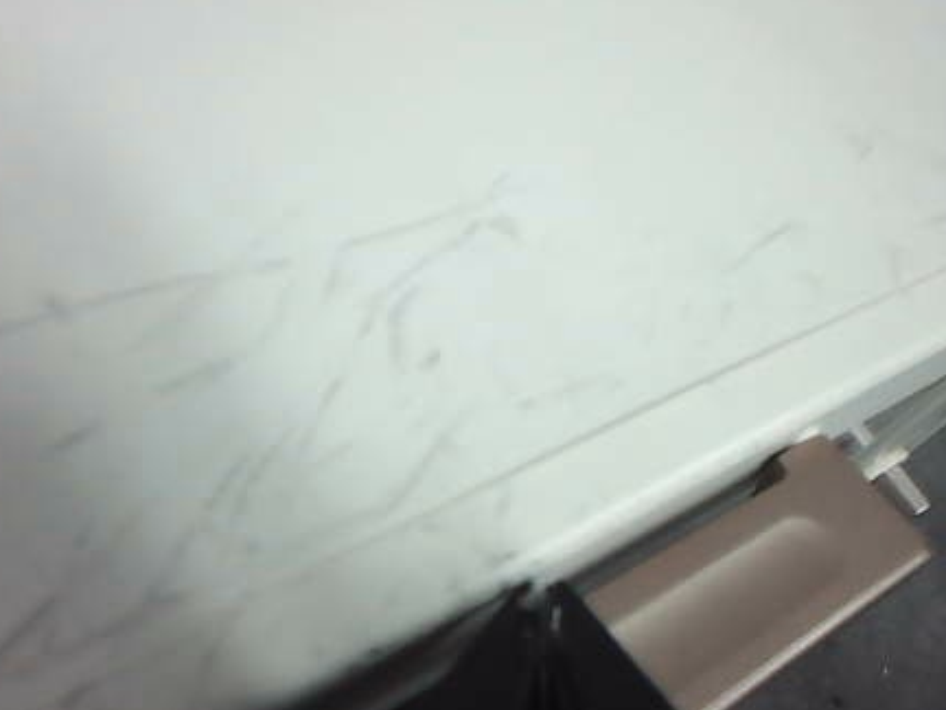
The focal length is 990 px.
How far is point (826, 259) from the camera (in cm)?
17.7
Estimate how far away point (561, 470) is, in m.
0.137
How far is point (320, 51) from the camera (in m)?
0.175
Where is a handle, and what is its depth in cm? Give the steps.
Position in the image: (769, 583)
Opposite edges: (715, 517), (810, 646)
Size in the image = √((810 − 715)² + (646 − 517)²) = 160 px
True size ≈ 2.3 cm
Distance from the camera = focal length × true size ÷ size in the image = 990 × 2.3 ÷ 160 = 14.2 cm
